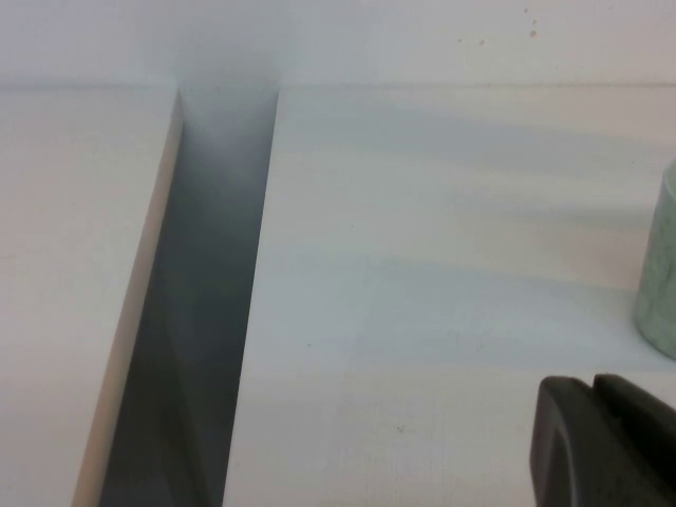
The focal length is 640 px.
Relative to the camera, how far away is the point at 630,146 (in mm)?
509

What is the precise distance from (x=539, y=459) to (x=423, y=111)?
1.514 feet

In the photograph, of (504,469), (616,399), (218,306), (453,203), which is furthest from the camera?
(218,306)

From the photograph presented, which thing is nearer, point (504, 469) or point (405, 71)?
point (504, 469)

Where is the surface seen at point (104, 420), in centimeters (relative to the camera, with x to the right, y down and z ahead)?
(-12.4, 8.6, 34.7)

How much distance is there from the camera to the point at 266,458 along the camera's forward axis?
1.080ft

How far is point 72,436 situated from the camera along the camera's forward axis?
328 mm

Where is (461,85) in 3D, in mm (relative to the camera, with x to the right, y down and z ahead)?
(104, -146, 527)

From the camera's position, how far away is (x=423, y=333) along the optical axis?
1.260 ft

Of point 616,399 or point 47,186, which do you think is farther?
point 47,186

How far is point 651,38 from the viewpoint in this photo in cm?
50.9

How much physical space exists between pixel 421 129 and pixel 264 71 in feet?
0.450

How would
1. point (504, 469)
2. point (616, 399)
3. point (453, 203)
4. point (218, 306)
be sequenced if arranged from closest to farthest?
point (616, 399)
point (504, 469)
point (453, 203)
point (218, 306)

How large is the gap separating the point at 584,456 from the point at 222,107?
1.657 feet

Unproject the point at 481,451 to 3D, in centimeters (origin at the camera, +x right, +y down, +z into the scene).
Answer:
(7.6, 9.8, 33.2)

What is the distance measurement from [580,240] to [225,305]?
40.8 centimetres

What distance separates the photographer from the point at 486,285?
41.0 cm

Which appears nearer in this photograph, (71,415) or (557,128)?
(71,415)

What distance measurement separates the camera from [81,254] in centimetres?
42.4

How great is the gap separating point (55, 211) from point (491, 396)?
1.053 ft

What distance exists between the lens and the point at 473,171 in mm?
488

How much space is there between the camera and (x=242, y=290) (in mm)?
703
